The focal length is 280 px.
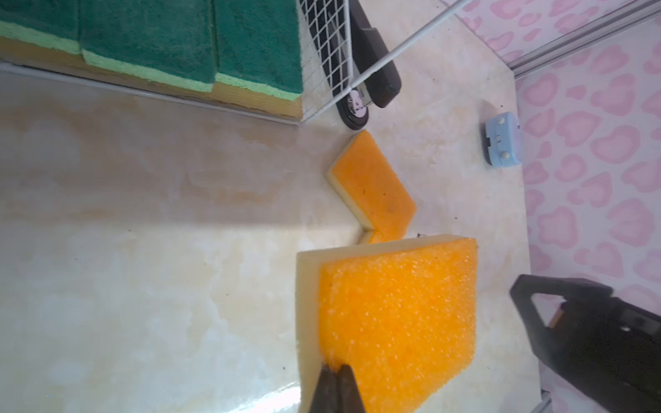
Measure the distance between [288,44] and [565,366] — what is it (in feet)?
1.01

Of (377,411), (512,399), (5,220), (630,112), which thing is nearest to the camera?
(377,411)

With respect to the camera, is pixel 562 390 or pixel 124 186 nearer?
pixel 124 186

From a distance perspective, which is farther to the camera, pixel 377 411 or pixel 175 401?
pixel 175 401

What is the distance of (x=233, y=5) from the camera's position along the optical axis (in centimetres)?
21.3

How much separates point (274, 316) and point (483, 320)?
390mm

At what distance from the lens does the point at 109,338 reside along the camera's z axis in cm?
16.9

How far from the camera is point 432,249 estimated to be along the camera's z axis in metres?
0.13

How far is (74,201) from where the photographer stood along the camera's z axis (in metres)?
0.17

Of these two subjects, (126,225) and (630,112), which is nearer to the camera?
(126,225)

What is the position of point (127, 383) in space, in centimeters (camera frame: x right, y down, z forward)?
(-12.7, 10.5, 17.1)

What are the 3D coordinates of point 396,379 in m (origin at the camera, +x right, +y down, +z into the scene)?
(0.027, 0.066, 0.110)

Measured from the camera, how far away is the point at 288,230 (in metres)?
0.25

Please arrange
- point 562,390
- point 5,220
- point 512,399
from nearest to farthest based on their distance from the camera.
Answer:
point 5,220
point 512,399
point 562,390

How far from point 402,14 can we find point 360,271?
1.414ft

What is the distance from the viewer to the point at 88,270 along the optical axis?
16.8cm

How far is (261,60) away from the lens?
0.724ft

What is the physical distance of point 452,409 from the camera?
0.37 m

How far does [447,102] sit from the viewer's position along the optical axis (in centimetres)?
46.4

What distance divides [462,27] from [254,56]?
48.7 centimetres

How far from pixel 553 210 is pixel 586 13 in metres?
0.38

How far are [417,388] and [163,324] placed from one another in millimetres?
166

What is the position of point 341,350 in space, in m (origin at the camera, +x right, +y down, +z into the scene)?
(0.004, 0.046, 0.092)
